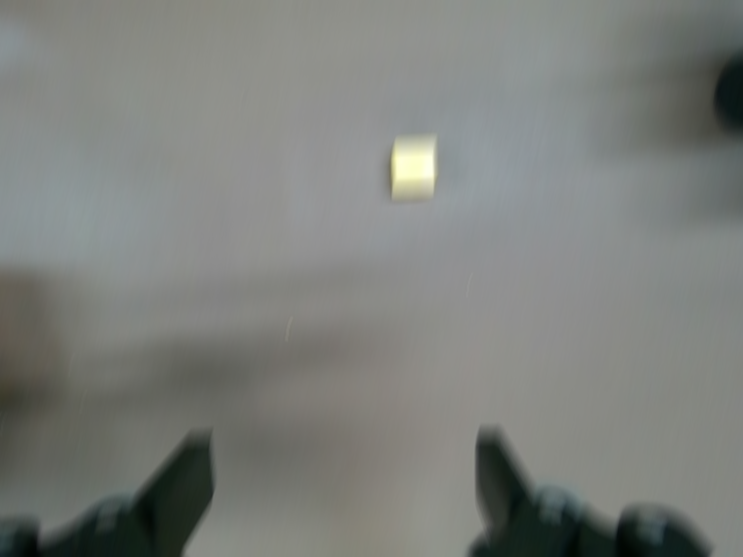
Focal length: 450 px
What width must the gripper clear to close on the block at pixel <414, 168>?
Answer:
Probably around 2.0 inches.
